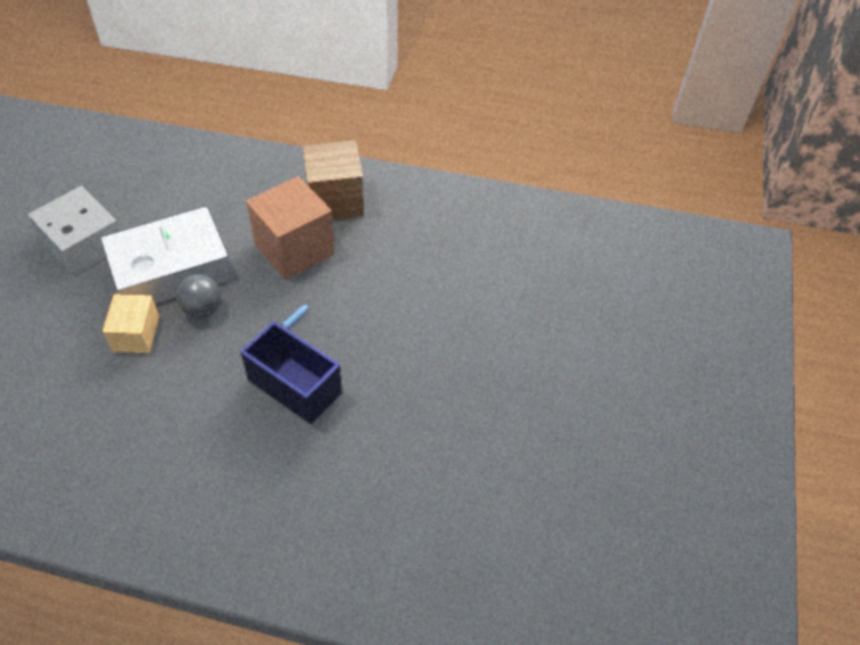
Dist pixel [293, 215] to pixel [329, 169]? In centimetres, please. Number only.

8

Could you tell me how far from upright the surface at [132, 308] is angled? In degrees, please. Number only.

90

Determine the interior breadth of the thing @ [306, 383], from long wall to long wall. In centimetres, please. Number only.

4

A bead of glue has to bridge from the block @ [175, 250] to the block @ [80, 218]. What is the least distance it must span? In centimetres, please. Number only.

1

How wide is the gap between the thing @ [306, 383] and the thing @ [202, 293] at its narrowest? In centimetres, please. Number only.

7

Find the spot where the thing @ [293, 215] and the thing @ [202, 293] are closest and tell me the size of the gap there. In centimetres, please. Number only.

7

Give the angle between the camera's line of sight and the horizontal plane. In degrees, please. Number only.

51

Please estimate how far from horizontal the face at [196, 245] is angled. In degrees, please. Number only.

0

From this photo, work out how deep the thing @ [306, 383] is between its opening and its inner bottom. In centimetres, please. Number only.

4

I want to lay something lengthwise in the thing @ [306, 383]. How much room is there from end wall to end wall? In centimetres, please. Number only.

7

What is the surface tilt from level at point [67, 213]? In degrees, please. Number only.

0

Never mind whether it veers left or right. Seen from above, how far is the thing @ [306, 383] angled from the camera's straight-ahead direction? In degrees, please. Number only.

56

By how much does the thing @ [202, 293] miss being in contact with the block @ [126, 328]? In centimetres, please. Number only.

2

